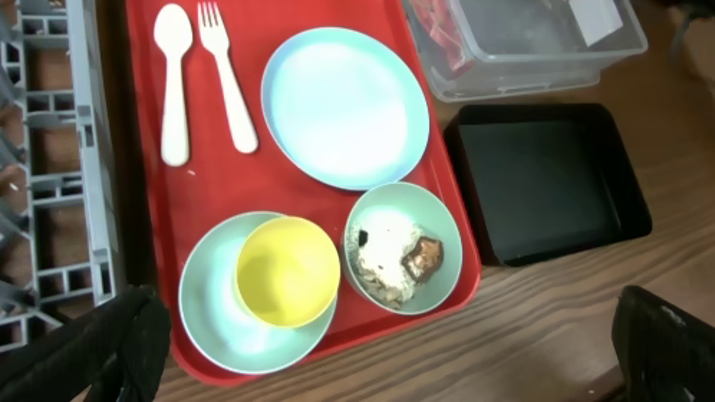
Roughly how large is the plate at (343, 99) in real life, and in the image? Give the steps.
Actual span ≈ 18.5 cm
Edge pixels: (281, 45), (408, 172)
Apparent span = √((408 − 281)² + (172 − 45)²) = 180 px
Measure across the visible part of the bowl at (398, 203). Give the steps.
Actual span ≈ 12.2 cm
Edge pixels: (402, 183), (402, 313)
Apparent span = 313 − 183 = 130 px
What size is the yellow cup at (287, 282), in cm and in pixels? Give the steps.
Actual span ≈ 7.5 cm
Edge pixels: (287, 217), (287, 326)
Apparent span = 326 − 217 = 109 px
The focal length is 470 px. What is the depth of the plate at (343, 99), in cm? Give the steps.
Distance = focal length × actual span / apparent span = 470 × 18.5 / 180 = 48.3 cm
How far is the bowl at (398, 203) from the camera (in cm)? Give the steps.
Distance = focal length × actual span / apparent span = 470 × 12.2 / 130 = 44.1 cm
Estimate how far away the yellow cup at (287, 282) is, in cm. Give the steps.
Distance = focal length × actual span / apparent span = 470 × 7.5 / 109 = 32.3 cm
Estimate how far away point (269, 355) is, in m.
0.35
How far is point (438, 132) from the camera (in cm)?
52.8
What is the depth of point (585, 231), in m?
0.59
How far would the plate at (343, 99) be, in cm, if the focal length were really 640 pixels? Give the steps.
Distance = focal length × actual span / apparent span = 640 × 18.5 / 180 = 65.8 cm
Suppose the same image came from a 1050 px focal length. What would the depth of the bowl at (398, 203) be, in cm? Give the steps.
Distance = focal length × actual span / apparent span = 1050 × 12.2 / 130 = 98.5 cm
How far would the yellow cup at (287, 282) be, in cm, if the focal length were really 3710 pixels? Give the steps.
Distance = focal length × actual span / apparent span = 3710 × 7.5 / 109 = 255.3 cm
